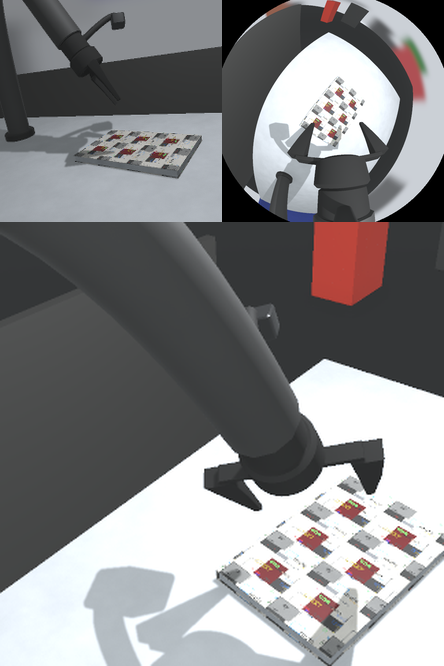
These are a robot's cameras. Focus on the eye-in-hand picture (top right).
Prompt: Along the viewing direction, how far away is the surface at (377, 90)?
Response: roughly 347mm

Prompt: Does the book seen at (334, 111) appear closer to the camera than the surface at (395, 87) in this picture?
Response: yes

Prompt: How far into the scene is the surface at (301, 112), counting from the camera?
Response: roughly 243mm

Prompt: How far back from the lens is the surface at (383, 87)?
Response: roughly 367mm

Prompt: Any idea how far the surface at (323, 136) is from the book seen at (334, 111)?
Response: roughly 97mm

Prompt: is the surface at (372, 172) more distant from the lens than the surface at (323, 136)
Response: yes

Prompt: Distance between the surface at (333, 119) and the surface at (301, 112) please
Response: roughly 115mm

